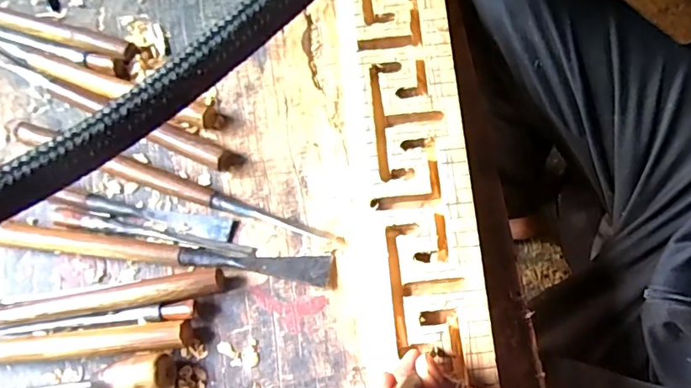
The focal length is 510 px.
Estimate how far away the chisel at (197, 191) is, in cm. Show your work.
Edges: (13, 128), (338, 242)
Physical size ≈ 25.6 cm
Size in pixels = √((338 - 13)² + (242 - 128)²) = 344 px
Depth = focal length × physical size / size in pixels = 510 × 25.6 / 344 = 38.0 cm
